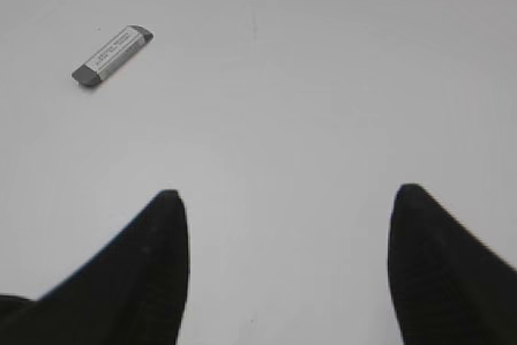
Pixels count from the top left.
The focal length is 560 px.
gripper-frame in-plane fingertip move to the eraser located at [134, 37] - left: 10.9 cm and down: 4.7 cm
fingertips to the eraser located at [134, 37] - 32.5 cm
